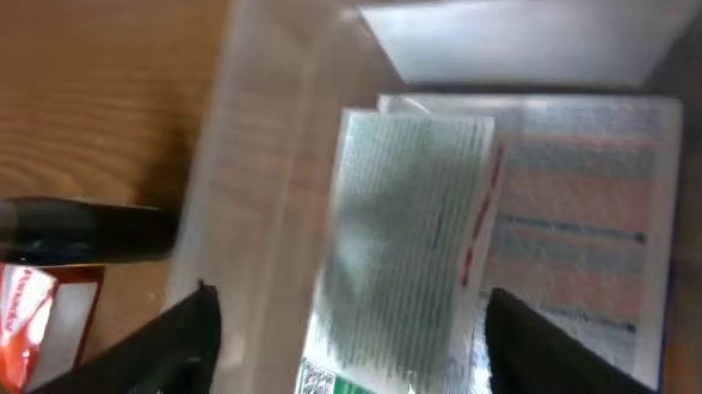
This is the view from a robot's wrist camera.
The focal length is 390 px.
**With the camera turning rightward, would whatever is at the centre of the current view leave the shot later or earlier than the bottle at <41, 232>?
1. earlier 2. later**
2

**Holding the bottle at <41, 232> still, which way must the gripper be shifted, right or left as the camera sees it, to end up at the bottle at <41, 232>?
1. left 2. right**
1

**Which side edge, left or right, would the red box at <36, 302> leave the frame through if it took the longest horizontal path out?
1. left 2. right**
2

